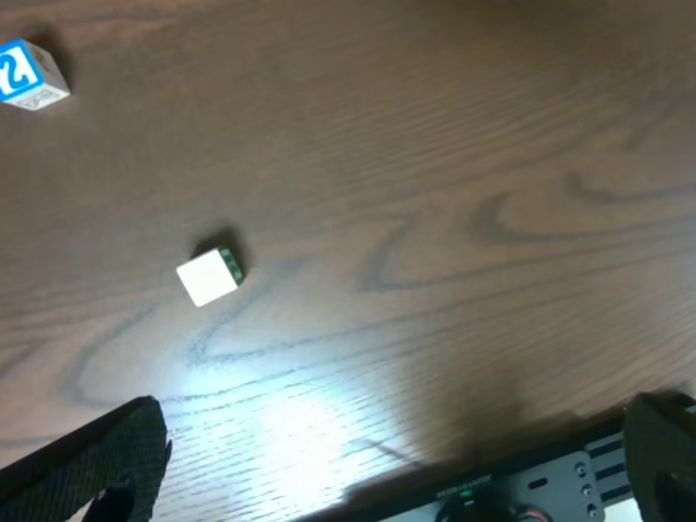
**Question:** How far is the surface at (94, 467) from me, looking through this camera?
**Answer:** 79 millimetres

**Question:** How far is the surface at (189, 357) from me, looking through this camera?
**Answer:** 359 millimetres

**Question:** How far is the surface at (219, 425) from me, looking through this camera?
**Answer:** 367 millimetres

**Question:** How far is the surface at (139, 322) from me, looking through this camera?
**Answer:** 355 millimetres

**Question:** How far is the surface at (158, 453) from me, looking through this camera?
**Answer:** 98 millimetres

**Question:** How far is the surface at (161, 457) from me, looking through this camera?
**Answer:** 100 millimetres

